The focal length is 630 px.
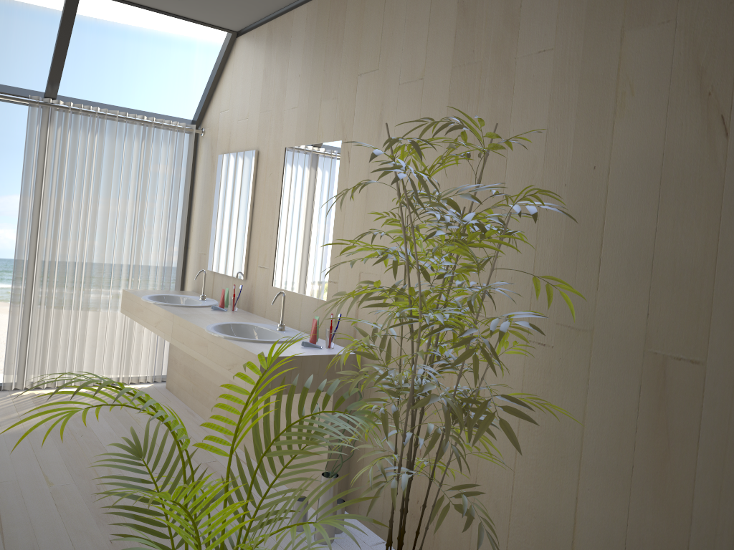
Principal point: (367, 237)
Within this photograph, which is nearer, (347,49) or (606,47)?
(606,47)

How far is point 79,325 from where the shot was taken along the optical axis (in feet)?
15.5

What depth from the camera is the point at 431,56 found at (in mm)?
2828

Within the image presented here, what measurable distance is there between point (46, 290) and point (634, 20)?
13.9 ft

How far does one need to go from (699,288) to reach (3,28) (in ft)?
48.9

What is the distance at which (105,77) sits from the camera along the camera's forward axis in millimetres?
14047

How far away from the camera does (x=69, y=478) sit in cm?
318

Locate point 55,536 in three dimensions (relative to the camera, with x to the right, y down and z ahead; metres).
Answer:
(-1.28, 1.23, 2.61)

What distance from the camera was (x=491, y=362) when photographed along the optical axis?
1.60 meters

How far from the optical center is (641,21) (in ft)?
6.53

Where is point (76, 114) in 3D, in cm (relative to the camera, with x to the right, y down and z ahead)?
(-211, -89, 460)

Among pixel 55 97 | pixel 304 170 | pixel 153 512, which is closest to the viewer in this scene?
pixel 153 512

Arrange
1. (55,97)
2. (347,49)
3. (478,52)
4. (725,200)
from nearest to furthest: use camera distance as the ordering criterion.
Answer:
(725,200) → (478,52) → (347,49) → (55,97)

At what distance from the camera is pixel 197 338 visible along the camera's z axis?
344 cm

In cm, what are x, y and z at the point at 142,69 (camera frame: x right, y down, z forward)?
(-507, -378, 1432)

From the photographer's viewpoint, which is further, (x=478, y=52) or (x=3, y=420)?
(x=3, y=420)

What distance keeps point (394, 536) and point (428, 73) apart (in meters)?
2.05

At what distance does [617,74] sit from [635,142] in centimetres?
24

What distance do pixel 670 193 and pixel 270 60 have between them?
2.97 metres

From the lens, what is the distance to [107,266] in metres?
4.78

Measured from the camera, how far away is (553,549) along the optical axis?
211cm

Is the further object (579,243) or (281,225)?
(281,225)

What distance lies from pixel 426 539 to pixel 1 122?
45.0 feet
